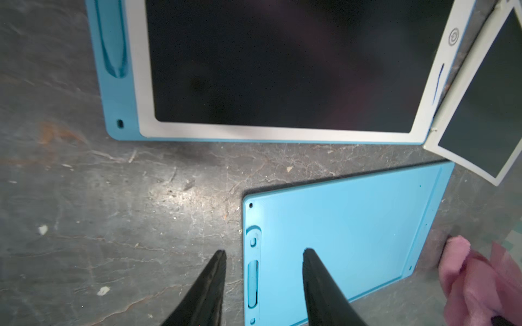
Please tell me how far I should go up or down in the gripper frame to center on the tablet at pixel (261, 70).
82 mm up
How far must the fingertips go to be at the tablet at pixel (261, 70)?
roughly 110 mm
